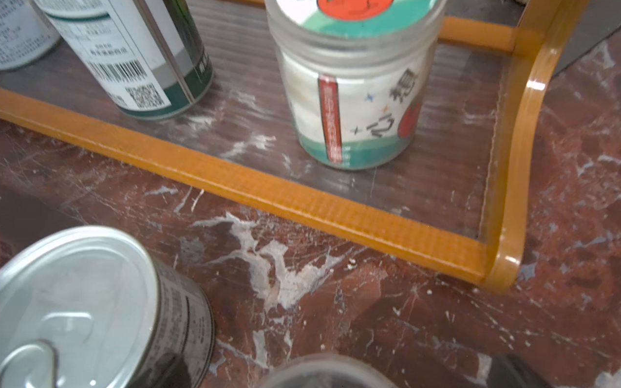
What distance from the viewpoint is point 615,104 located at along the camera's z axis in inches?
8.66

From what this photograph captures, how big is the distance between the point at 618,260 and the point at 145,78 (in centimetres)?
29.8

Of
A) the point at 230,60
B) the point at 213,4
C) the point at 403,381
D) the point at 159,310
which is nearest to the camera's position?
the point at 159,310

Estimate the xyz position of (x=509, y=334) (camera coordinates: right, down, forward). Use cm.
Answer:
(10.3, 6.8, 16.5)

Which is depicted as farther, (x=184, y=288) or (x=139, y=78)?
(x=139, y=78)

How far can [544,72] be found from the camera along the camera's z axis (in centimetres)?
16.2

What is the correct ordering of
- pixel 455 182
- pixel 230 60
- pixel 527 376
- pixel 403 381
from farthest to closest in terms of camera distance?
pixel 230 60 → pixel 455 182 → pixel 403 381 → pixel 527 376

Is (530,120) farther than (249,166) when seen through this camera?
No

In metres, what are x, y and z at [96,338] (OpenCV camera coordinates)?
(-0.080, 0.050, 0.133)

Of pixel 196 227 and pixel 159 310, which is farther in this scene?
pixel 196 227

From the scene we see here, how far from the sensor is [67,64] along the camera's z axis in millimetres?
287

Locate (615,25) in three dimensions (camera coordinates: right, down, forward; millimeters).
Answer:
(260, -134, 253)

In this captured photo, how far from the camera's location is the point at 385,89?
147mm

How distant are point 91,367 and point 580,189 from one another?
266 millimetres

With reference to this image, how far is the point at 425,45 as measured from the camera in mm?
138

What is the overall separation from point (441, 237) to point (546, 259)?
68 millimetres

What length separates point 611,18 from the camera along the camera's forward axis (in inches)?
10.10

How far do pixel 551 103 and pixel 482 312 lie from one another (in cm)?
16.0

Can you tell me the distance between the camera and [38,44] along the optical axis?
0.28 meters

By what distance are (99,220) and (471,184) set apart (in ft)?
0.79

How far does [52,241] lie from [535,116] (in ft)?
0.79

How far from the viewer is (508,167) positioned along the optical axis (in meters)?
0.16

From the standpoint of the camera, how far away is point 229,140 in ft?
0.79
